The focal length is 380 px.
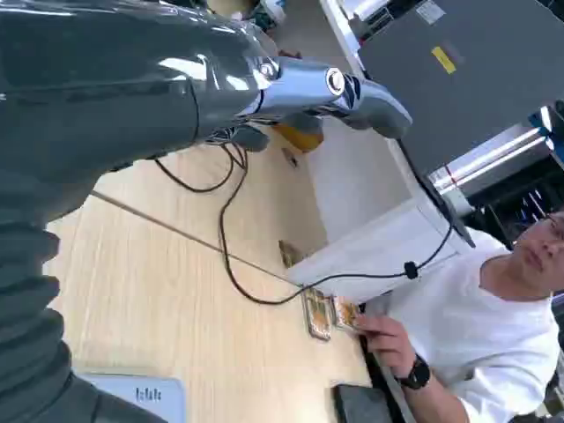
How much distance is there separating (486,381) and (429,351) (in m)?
0.11

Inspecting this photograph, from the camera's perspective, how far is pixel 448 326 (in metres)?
0.71

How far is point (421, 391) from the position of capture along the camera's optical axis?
61.2cm

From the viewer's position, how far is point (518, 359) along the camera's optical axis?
64.6 centimetres

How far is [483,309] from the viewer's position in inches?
27.09

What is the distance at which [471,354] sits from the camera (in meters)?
0.68

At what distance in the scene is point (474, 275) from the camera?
719mm

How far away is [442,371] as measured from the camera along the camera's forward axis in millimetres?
708

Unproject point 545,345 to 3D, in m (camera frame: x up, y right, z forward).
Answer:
(-0.241, 0.471, 0.648)

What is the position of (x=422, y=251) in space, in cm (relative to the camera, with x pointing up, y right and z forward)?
(-6.3, 21.9, 58.2)

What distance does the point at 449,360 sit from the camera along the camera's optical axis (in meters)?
0.70

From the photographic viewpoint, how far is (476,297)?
699 millimetres

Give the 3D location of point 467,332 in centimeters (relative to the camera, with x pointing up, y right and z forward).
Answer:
(-22.7, 34.8, 69.0)
